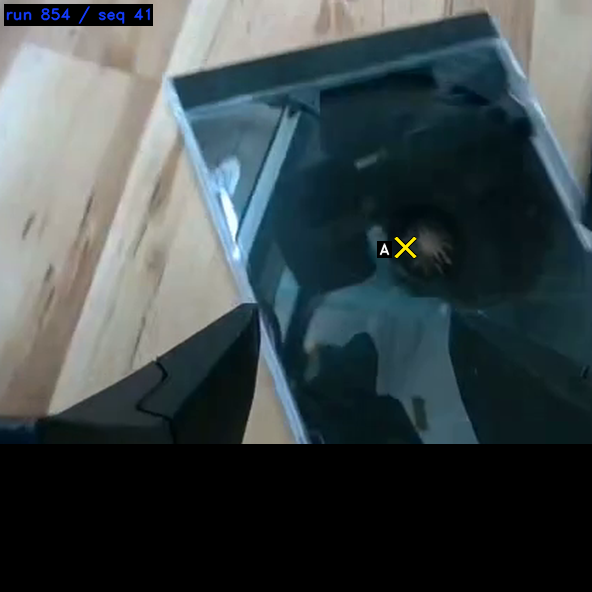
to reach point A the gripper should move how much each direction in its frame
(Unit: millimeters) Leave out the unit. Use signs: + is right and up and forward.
[17, 5, 45]

